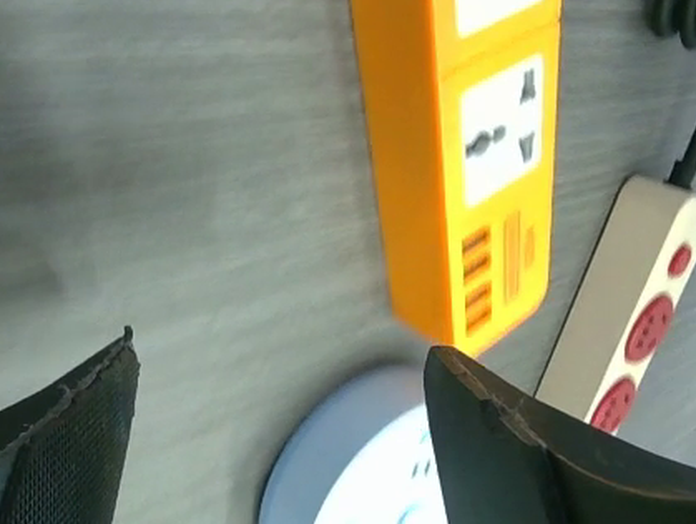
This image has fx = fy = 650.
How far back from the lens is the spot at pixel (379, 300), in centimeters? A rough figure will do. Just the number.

23

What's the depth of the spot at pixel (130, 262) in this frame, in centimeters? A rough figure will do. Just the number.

16

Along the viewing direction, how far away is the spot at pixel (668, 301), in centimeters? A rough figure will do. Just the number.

32

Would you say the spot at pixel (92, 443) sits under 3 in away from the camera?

no

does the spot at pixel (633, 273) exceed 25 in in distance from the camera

no

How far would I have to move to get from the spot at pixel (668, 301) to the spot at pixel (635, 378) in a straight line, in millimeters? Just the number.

45

